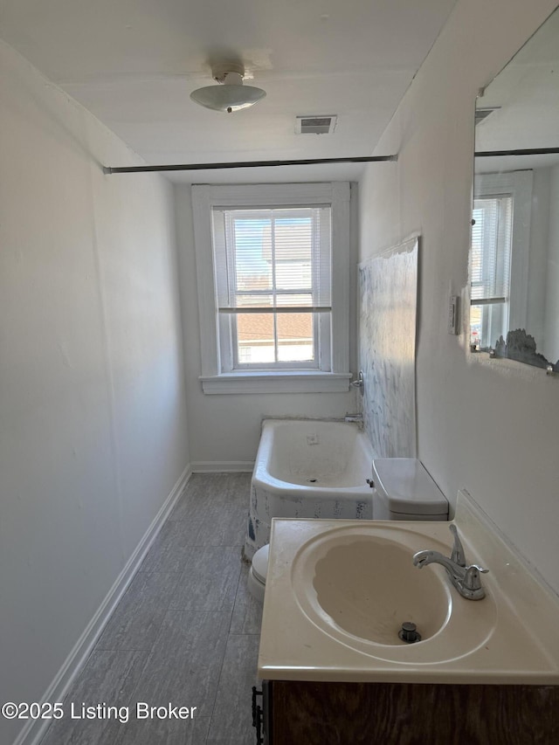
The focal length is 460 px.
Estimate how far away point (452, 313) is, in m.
1.43
